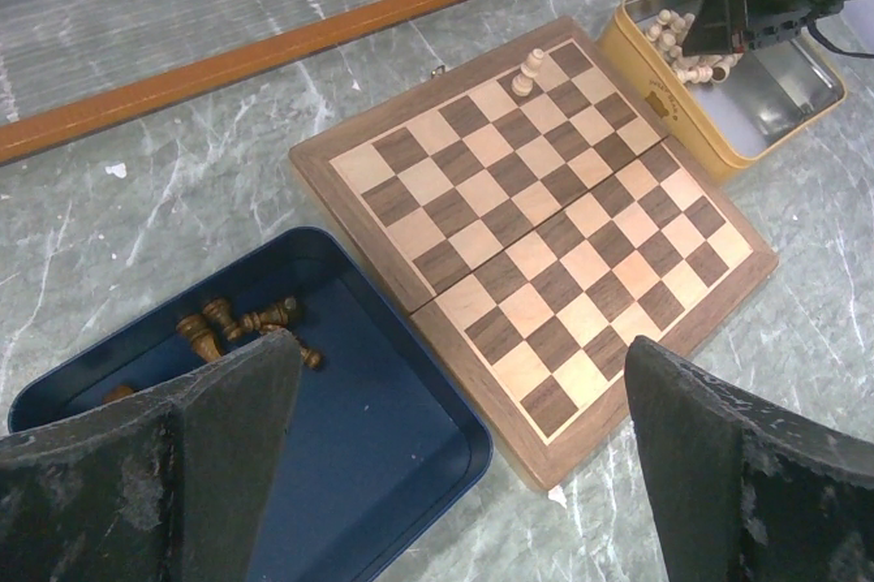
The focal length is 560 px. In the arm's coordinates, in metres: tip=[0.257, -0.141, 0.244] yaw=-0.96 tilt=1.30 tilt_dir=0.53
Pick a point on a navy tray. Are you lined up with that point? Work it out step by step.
Navy tray: pixel (386, 455)
Spot straight below the gripper: (371, 441)
Gap right in the picture ≈ 0.010 m
Gap up in the picture ≈ -0.008 m
Picture right, in the arm's axes = (cos(yaw), sin(yaw)) = (cos(-0.96), sin(-0.96)) = (0.574, -0.819)
Picture up, in the arm's axes = (-sin(yaw), cos(yaw)) = (0.819, 0.574)
Move = gap right · picture right + gap up · picture up = 0.010 · (0.574, -0.819) + (-0.008) · (0.819, 0.574) = (-0.001, -0.013) m
New position = tip + move = (0.257, -0.141) + (-0.001, -0.013) = (0.256, -0.154) m
Distance to move = √((-0.001)² + (-0.013)²) = 0.013 m
Lined up (within 0.02 m)? 0.013 < 0.02, so yes
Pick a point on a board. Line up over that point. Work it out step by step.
Board: pixel (535, 220)
Spot straight below the gripper: (371, 441)
Gap right in the picture ≈ 0.105 m
Gap up in the picture ≈ 0.161 m
Picture right, in the arm's axes = (cos(yaw), sin(yaw)) = (cos(-0.96), sin(-0.96)) = (0.574, -0.819)
Picture up, in the arm's axes = (-sin(yaw), cos(yaw)) = (0.819, 0.574)
Move = gap right · picture right + gap up · picture up = 0.105 · (0.574, -0.819) + 0.161 · (0.819, 0.574) = (0.192, 0.006) m
New position = tip + move = (0.257, -0.141) + (0.192, 0.006) = (0.449, -0.135) m
Distance to move = √(0.192² + 0.006²) = 0.192 m
Lined up already (within 0.02 m)? 0.192 ≥ 0.02, so no
